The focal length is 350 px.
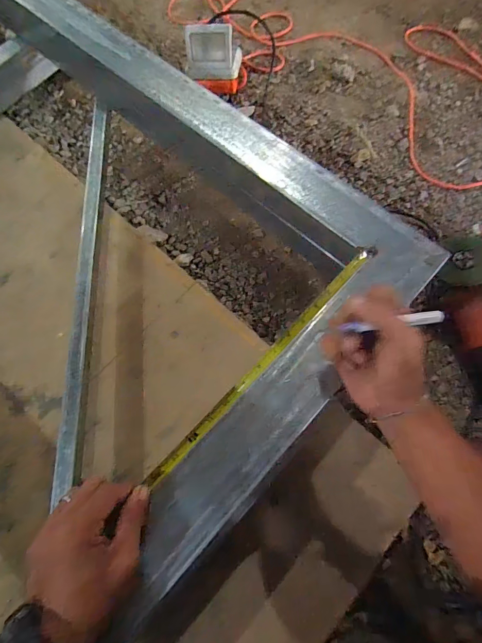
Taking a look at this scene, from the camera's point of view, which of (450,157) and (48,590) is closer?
(48,590)

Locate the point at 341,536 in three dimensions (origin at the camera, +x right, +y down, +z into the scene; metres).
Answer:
(0.141, 0.303, 0.488)

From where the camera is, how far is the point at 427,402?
1.025 feet

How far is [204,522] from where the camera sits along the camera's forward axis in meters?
0.337

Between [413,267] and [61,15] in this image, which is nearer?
[413,267]

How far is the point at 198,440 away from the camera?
36.6 cm

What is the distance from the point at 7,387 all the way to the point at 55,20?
65.2 centimetres

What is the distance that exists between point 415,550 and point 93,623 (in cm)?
44.6

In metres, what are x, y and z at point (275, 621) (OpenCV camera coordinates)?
(0.046, 0.393, 0.454)

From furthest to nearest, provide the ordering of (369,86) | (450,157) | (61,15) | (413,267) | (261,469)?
(369,86)
(450,157)
(61,15)
(413,267)
(261,469)

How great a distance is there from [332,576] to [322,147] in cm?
80.0

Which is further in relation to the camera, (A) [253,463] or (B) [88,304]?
(B) [88,304]

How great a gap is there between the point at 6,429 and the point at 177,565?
38.7 cm

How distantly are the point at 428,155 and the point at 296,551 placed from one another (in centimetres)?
80.6

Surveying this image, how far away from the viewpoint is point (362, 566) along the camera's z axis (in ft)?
1.561

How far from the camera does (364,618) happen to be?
1.508ft

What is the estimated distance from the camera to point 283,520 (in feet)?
1.600

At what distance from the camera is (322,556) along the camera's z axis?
478 millimetres

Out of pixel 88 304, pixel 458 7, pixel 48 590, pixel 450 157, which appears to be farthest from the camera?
pixel 458 7

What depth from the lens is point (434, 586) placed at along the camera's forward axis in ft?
1.606

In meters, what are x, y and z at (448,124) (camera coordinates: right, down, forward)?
(0.474, -0.448, 0.790)

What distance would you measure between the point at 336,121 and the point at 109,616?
0.936 metres

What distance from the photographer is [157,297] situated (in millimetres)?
612
